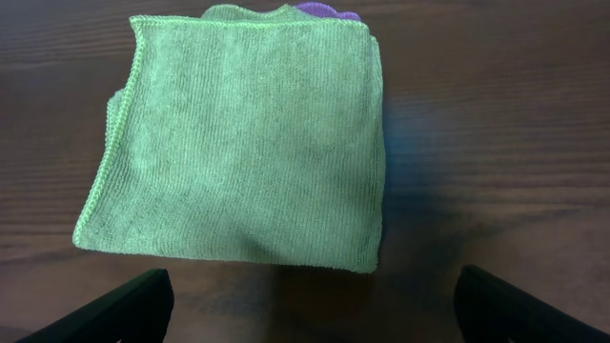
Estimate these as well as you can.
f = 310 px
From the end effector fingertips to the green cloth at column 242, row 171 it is 0.078 metres.
